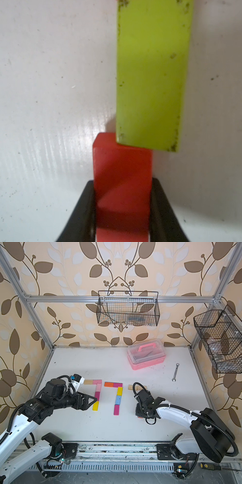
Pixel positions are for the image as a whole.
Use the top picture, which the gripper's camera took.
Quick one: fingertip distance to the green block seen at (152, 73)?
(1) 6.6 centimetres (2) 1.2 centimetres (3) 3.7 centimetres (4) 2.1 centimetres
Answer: 1
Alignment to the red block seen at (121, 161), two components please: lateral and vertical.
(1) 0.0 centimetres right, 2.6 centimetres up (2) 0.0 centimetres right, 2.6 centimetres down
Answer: 1
